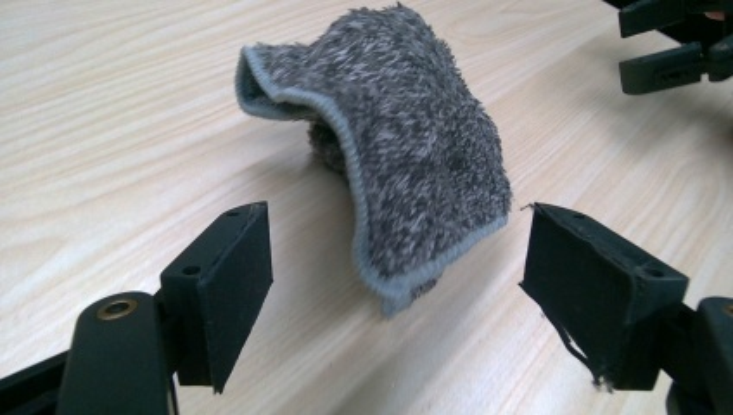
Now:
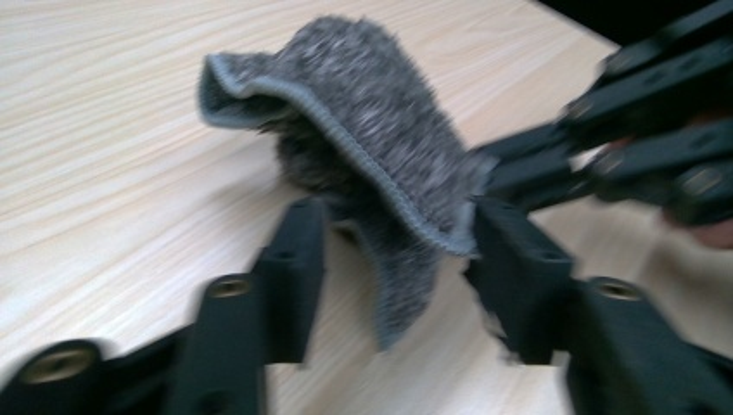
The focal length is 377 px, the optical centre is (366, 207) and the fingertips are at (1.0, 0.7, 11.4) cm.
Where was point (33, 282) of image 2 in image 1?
[88, 234]
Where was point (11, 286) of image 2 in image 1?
[68, 236]
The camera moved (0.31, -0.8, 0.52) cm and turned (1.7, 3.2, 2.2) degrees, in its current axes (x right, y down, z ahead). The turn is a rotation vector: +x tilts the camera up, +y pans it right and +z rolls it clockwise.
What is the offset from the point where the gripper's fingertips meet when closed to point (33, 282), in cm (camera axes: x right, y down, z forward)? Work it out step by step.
Same point in image 1: (88, 234)
Lens distortion: small
Corrected for the turn = (88, 234) rotated by (-1.7, -3.2, -2.2) degrees = (55, 258)
Parallax in y = 258 − 282 = -24 px
Pixels from centre = 258 − 207 = 51 px
Depth = (focal length × move down − pixels from centre × move ahead) ÷ parallax = (377 × (-0.8) − 51 × 0.52) ÷ (-24) = (-301.6 − 26.52) ÷ (-24) = -328.12 ÷ (-24) = 13.7 cm
Right of the camera ≈ -12.3 cm
Down from the camera ≈ 2.8 cm
Offset = (right, down, depth) − fingertips = (-12.3, 2.8, 13.7) − (1.0, 0.7, 11.4) = (-13.3, 2.1, 2.3) cm
Between the fingers? no
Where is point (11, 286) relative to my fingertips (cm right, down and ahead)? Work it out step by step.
Same point in image 1: (68, 236)
Lens distortion: small
Corrected for the turn = (68, 236) rotated by (-1.7, -3.2, -2.2) degrees = (33, 261)
Parallax in y = 261 − 286 = -25 px
Pixels from centre = 261 − 207 = 54 px
Depth = (focal length × move down − pixels from centre × move ahead) ÷ parallax = (377 × (-0.8) − 54 × 0.52) ÷ (-25) = (-301.6 − 28.08) ÷ (-25) = -329.68 ÷ (-25) = 13.2 cm
Right of the camera ≈ -12.6 cm
Down from the camera ≈ 2.8 cm
Offset = (right, down, depth) − fingertips = (-12.6, 2.8, 13.2) − (1.0, 0.7, 11.4) = (-13.6, 2.1, 1.8) cm
Between the fingers? no
